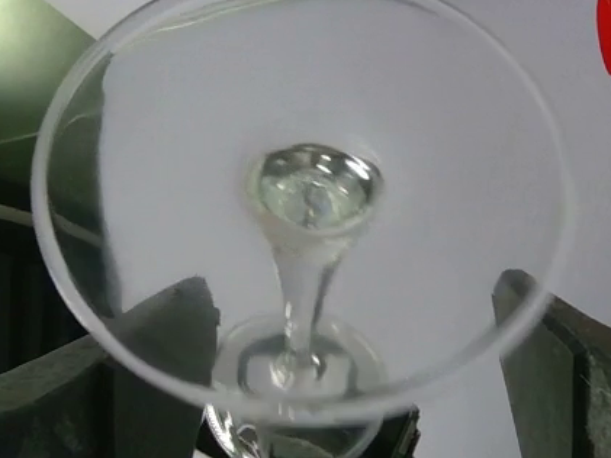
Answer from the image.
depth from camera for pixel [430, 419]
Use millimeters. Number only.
862
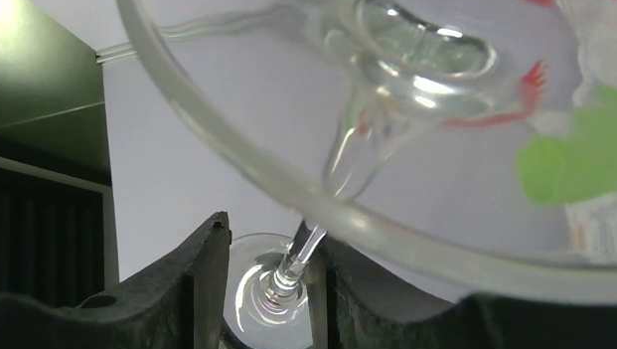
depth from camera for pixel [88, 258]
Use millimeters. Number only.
2236
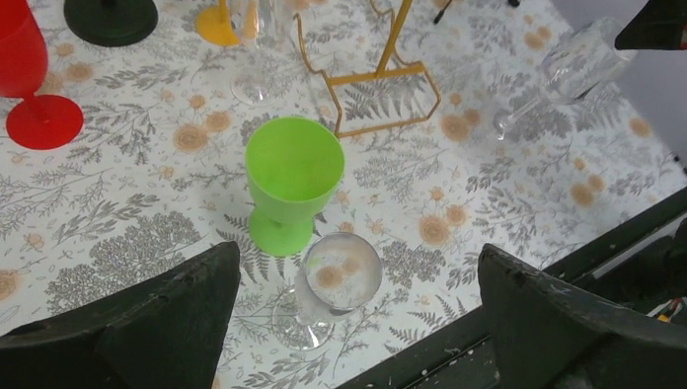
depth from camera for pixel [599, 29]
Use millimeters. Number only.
441
